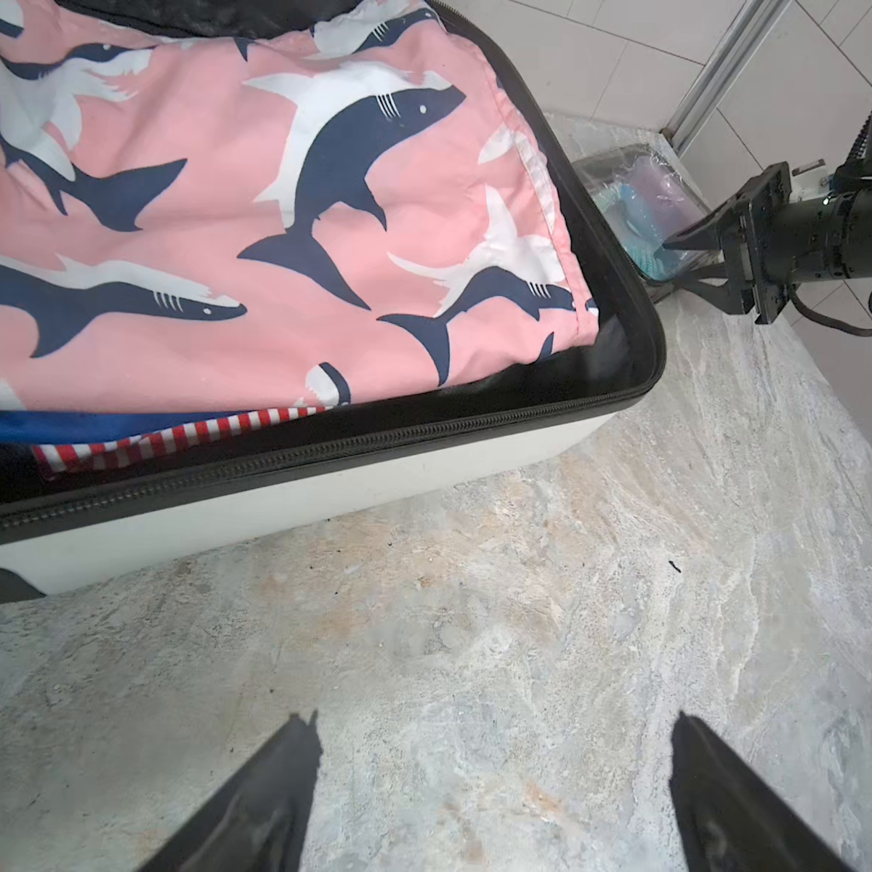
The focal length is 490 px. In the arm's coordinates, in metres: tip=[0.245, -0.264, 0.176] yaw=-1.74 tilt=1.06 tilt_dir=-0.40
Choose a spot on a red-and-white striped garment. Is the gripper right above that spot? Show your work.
Red-and-white striped garment: at (91, 455)
Where the gripper would land: (350, 766)
Gap right in the image ~ -0.121 m
Gap up in the image ~ 0.095 m
Image right, in the arm's axes = (cos(yaw), sin(yaw)) = (cos(-1.74), sin(-1.74)) = (-0.168, -0.986)
Image up, in the arm's axes = (-sin(yaw), cos(yaw)) = (0.986, -0.168)
Move = gap right * image right + gap up * image up = -0.121 * (-0.168, -0.986) + 0.095 * (0.986, -0.168) = (0.114, 0.103) m
New position = tip + move = (0.245, -0.264) + (0.114, 0.103) = (0.359, -0.161) m
Distance to move = sqrt(0.114**2 + 0.103**2) = 0.154 m
Lined up (within 0.02 m)? 0.154 >= 0.02, so no
